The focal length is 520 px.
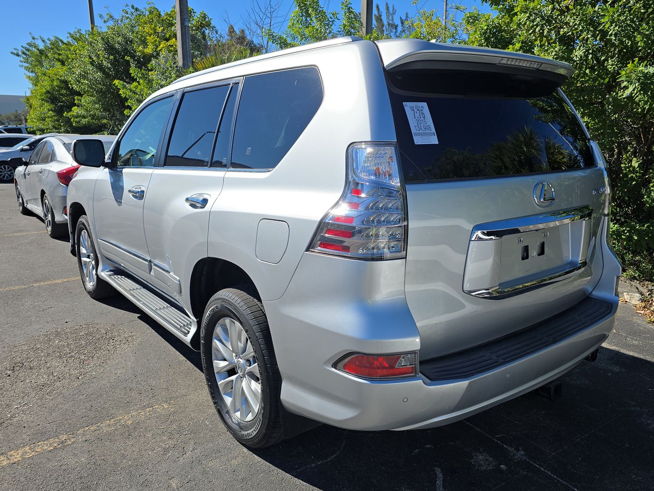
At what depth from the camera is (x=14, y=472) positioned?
8.81 feet

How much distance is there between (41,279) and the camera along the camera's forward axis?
626 centimetres

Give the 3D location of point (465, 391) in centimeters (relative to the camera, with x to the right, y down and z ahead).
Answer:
(56, 59, 208)

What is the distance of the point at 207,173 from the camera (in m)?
3.01

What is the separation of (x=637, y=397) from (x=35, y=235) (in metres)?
8.90

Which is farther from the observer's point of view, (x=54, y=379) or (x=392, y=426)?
(x=54, y=379)

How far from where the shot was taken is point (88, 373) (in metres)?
3.79

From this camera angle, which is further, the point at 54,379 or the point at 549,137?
the point at 54,379

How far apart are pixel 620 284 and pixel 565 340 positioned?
3578mm

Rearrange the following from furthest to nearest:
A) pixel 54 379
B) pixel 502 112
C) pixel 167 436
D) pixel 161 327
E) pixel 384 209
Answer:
pixel 161 327 → pixel 54 379 → pixel 167 436 → pixel 502 112 → pixel 384 209

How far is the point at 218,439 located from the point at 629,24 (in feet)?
16.9

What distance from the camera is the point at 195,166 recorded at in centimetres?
323

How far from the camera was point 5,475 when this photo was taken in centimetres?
266

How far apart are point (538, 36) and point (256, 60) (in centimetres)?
424

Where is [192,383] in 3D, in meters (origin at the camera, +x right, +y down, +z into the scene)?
(-0.93, 0.95, 3.62)

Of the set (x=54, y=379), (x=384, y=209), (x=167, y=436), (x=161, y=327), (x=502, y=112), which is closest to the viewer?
(x=384, y=209)

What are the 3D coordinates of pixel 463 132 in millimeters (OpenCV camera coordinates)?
(606, -501, 2304)

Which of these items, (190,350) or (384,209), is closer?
(384,209)

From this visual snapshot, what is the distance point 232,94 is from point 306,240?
4.39 feet

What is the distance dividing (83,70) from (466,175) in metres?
19.0

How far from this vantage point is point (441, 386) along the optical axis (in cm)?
203

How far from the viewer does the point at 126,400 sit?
3392mm

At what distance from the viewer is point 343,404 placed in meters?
2.11
